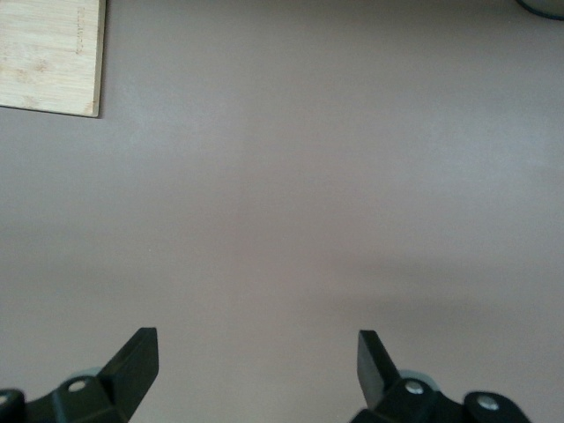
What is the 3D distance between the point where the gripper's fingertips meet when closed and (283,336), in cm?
43.3

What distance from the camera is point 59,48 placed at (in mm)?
511

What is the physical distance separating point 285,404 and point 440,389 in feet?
0.873

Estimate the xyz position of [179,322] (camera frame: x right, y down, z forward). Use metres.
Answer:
(-0.176, 0.183, 0.569)

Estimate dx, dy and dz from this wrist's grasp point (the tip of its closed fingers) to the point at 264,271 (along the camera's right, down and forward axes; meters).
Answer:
(-0.021, 0.037, 0.395)

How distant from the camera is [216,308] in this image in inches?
22.30

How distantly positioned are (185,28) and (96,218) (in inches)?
13.04

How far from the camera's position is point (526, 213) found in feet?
1.793

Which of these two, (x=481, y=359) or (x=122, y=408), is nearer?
(x=122, y=408)

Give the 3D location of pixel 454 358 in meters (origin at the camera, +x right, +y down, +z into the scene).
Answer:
(0.288, 0.247, 0.573)

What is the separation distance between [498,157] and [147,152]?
21.90 inches

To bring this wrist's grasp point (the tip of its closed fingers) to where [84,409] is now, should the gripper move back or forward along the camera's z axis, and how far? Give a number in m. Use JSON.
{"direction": "back", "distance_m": 0.067}

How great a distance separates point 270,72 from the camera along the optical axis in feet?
1.719

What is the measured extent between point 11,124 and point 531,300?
2.922ft

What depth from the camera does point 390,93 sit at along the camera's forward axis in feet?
1.728

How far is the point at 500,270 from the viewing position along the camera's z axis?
1.829 feet

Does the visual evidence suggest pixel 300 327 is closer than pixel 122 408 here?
No

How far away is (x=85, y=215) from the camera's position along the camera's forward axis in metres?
0.550

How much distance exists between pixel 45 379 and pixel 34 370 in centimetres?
2.3

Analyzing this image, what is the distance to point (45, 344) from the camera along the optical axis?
0.574 metres

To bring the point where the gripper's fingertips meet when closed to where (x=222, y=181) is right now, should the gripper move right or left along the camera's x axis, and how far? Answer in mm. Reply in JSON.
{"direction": "left", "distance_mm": 87}

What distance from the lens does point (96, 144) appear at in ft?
1.761

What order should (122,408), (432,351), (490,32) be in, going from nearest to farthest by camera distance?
(122,408) → (490,32) → (432,351)

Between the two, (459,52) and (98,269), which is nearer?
(459,52)

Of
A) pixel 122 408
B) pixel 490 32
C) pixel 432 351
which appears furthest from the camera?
pixel 432 351

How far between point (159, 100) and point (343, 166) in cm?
30.6

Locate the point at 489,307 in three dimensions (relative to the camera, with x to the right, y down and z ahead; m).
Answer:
(0.343, 0.159, 0.564)
